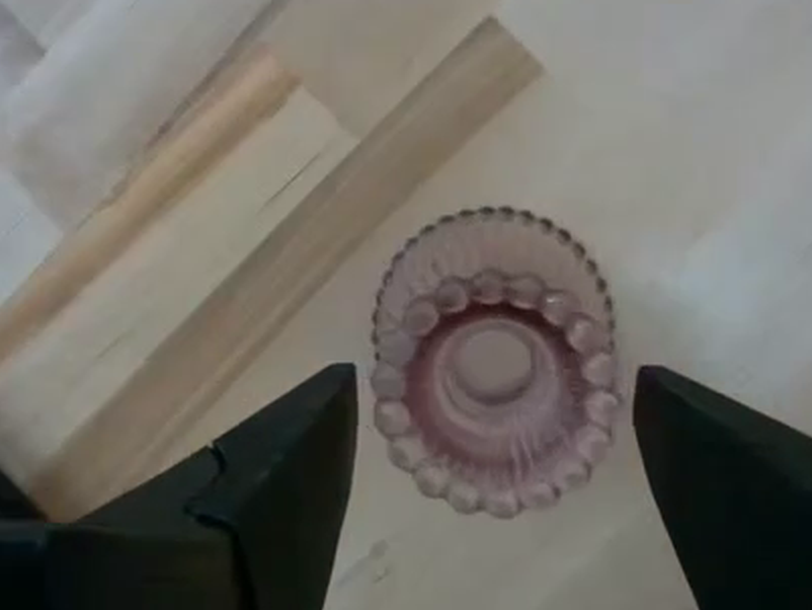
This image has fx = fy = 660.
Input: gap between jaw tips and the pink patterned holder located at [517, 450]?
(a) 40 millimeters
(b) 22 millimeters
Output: b
